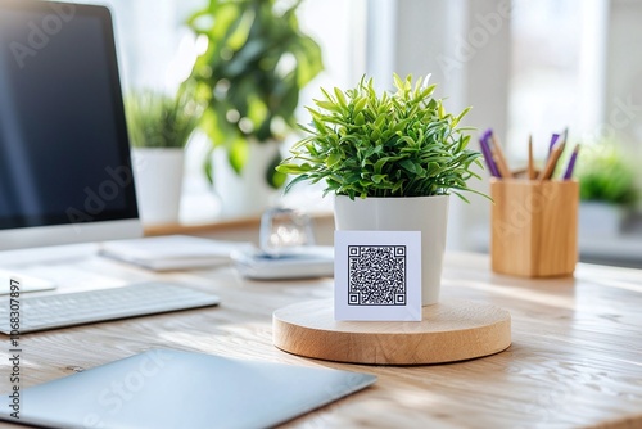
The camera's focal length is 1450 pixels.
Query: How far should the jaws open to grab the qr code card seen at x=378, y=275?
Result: 0.08 m
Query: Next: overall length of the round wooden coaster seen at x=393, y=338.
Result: 0.20 m
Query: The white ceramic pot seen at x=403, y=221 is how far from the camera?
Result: 1.32 m
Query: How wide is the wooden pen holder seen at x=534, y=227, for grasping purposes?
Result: 0.10 m
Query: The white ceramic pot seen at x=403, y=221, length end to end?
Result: 0.11 m
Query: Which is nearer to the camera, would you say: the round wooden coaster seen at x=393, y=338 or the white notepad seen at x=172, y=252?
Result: the round wooden coaster
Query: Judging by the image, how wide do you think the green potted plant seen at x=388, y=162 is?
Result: 0.18 m
